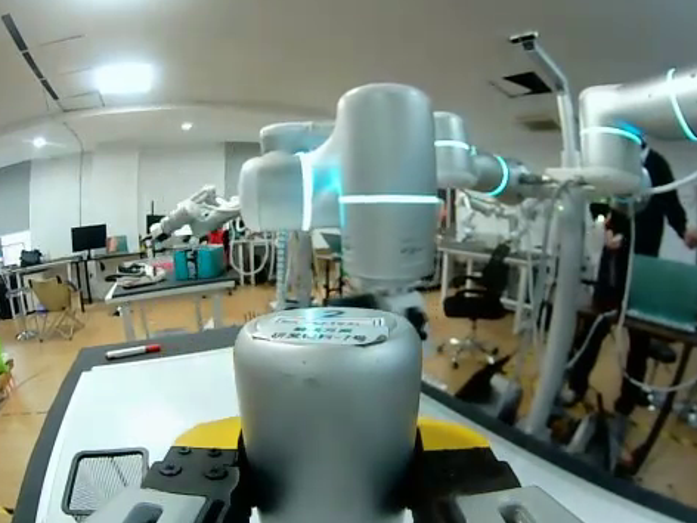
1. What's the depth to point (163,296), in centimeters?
Roughly 134.4 cm from the viewpoint.
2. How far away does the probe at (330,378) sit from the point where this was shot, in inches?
The camera is 2.6 in from the probe at (330,378).
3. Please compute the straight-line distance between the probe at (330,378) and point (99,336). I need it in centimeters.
About 364.6 cm apart.
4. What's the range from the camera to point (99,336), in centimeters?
248.0 cm.
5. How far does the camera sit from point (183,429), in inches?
Roughly 13.9 in from the viewpoint.
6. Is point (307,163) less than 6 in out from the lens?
Nope.
